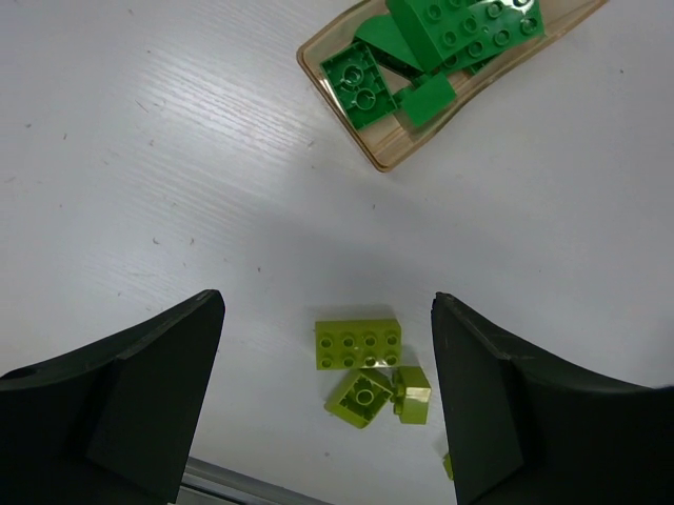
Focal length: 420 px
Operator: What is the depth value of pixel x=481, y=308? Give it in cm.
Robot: 32.2
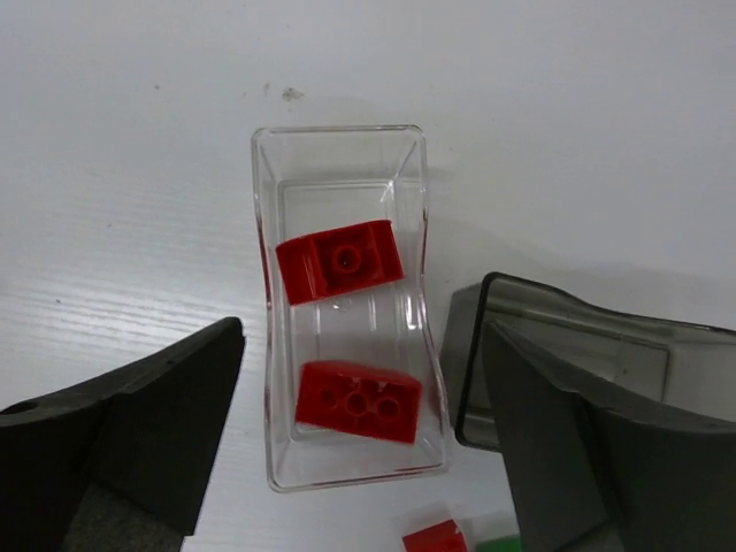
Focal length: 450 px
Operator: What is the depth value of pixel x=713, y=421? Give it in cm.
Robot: 7.2
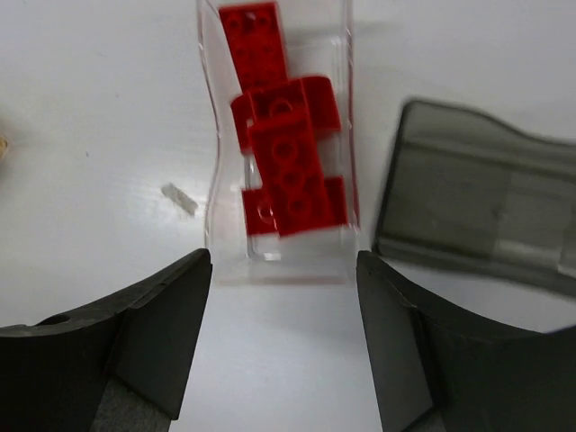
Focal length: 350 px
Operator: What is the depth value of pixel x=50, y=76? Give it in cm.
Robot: 25.8
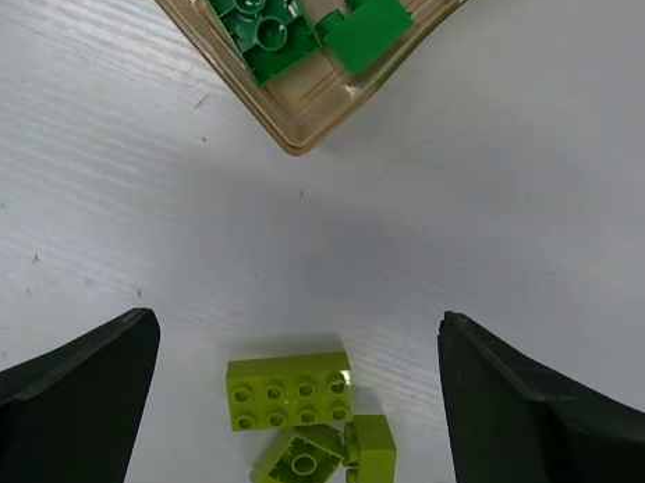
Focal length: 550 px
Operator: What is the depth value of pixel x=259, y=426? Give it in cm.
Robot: 27.6
